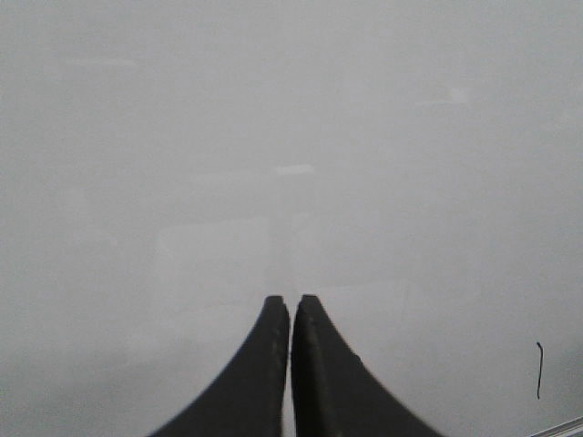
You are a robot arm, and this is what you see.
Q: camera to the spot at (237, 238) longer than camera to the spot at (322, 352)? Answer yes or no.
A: yes
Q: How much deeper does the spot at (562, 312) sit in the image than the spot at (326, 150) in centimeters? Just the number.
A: 11.1
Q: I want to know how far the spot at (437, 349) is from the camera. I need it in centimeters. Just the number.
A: 30.1
